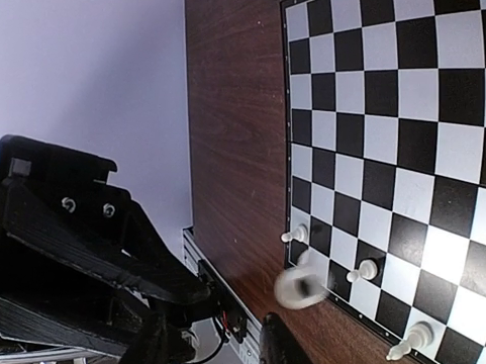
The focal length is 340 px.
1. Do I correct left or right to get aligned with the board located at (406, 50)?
Right
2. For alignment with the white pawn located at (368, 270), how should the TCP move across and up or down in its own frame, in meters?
Right 0.117 meters; down 0.088 meters
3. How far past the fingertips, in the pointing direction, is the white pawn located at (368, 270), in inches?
Approximately 4.2 inches
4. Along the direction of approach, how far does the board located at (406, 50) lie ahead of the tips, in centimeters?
Approximately 13.3 centimeters
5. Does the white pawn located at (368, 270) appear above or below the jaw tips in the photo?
Above
